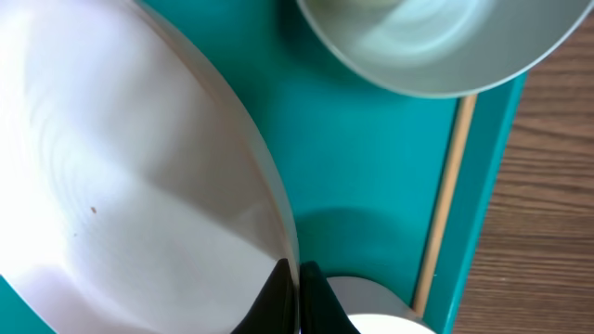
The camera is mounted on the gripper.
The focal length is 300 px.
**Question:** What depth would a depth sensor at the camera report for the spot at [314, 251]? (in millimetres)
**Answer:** About 186 millimetres

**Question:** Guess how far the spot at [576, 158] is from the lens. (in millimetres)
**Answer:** About 178 millimetres

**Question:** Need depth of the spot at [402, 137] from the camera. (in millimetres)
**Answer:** About 168 millimetres

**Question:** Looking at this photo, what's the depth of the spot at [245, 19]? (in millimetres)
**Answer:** About 149 millimetres

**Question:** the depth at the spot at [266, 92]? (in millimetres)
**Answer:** About 160 millimetres

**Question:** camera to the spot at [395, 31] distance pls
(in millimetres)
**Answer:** About 150 millimetres

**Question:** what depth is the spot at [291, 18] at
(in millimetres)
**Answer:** About 150 millimetres

